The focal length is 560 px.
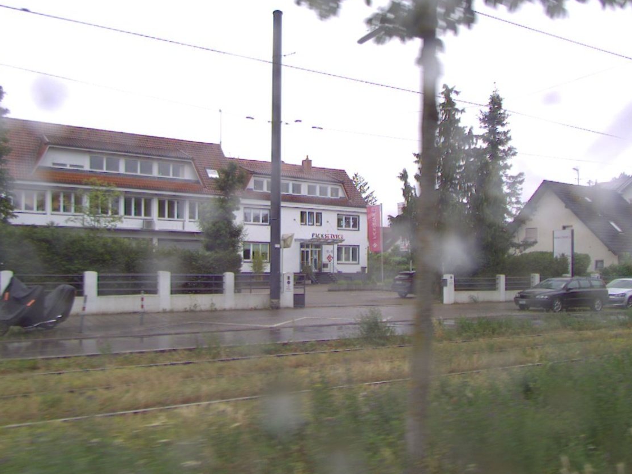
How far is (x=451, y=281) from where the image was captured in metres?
27.4

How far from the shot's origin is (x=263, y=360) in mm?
9353

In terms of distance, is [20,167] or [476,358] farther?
[20,167]

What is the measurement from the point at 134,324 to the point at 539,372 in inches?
502

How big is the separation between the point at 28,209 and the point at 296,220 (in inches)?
896

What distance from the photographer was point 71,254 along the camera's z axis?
1853cm

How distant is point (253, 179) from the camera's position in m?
56.3

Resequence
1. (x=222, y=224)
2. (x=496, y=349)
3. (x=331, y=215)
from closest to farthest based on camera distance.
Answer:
(x=496, y=349), (x=222, y=224), (x=331, y=215)

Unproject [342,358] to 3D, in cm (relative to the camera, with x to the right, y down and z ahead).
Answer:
(44, 199, 944)

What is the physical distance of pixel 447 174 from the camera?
28.9m

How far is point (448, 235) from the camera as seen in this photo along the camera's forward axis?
88.5 feet

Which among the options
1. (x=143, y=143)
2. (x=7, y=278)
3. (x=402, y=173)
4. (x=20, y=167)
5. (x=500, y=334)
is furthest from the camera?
(x=143, y=143)

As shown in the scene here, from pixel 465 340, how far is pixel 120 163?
37.7 m

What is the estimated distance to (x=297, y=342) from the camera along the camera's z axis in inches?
452

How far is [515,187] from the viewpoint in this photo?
111 feet

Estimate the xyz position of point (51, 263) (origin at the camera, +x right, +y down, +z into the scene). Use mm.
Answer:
(-8808, 858, 18116)

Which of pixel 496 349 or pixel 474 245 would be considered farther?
pixel 474 245

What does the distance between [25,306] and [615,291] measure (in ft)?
83.2

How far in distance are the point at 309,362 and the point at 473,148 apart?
910 inches

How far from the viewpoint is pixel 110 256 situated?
19.2 meters

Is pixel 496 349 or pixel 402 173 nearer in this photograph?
pixel 496 349

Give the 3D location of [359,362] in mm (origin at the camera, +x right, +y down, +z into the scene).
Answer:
(713, 1986, 9146)

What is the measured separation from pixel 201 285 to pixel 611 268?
31.8 m
